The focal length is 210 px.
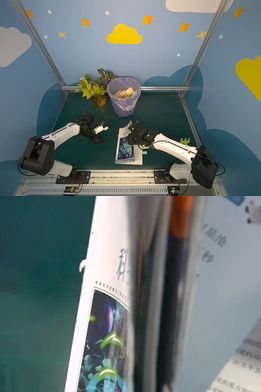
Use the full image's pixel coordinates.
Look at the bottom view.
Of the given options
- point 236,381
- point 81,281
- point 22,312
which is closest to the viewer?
point 236,381

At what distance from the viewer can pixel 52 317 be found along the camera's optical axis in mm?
224

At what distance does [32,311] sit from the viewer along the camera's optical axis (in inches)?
9.22

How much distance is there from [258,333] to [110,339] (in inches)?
4.63

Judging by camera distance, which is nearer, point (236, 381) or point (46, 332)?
point (236, 381)

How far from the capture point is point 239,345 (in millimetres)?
150

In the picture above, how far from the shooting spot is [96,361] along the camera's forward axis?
0.20 metres

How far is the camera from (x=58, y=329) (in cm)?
22.0

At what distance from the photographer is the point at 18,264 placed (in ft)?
0.80

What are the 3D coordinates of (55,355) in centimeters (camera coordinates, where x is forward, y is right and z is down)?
(22.1, -8.1, 6.2)

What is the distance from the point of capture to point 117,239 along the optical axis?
0.19 metres

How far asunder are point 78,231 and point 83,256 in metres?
0.02

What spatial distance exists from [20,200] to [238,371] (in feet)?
0.88

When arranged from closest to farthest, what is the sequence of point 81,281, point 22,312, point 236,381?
point 236,381
point 81,281
point 22,312

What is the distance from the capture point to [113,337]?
0.623 feet

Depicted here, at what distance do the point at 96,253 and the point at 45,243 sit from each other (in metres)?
0.07

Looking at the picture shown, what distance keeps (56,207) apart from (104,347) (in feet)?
0.47

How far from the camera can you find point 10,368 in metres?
0.25

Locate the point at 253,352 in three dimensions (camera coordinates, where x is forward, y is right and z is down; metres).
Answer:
(0.149, 0.088, 0.039)

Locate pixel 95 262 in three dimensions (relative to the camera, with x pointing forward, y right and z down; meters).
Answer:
(0.203, -0.034, -0.027)

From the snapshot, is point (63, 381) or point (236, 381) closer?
point (236, 381)

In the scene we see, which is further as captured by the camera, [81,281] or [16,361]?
[16,361]

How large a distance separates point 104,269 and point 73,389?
11.9 centimetres
